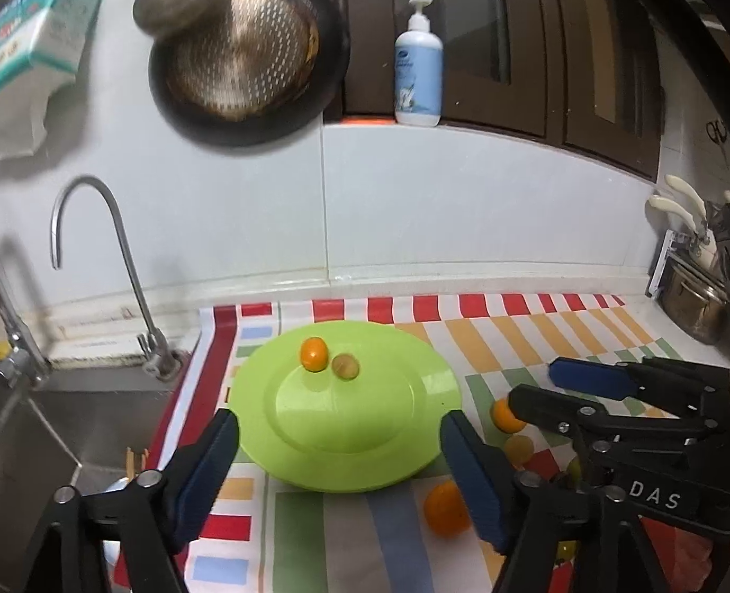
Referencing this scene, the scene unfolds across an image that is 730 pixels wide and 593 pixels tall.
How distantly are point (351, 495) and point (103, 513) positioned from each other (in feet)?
0.655

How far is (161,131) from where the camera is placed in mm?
295

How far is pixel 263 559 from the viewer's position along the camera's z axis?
0.523 feet

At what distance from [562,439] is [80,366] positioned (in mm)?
621

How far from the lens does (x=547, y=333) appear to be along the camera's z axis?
1.339 ft

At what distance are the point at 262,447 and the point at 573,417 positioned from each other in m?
0.222

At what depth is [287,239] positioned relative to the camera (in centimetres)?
39.8

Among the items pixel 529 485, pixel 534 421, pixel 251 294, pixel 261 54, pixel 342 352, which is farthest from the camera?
pixel 251 294

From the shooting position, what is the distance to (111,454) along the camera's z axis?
1.184ft

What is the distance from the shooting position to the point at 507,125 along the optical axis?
0.426 metres

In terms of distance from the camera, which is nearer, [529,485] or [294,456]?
[529,485]

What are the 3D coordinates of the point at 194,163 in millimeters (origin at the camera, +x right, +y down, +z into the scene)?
(-198, -164, 326)

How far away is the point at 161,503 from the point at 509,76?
1.947ft

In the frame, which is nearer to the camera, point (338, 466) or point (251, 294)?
point (338, 466)

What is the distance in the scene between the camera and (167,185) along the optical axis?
1.082 ft

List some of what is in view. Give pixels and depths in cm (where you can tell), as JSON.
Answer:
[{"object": "steel sink", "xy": [26, 446]}, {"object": "pan", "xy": [243, 60], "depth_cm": 24.5}, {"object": "lime green plate", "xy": [343, 425], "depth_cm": 27.1}, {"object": "knife rack", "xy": [687, 255]}, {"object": "yellowish-brown fruit", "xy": [344, 367], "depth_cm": 32.0}]

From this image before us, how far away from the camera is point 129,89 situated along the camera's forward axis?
0.254 metres

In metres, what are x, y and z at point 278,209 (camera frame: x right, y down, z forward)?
(-0.103, -0.107, 0.377)
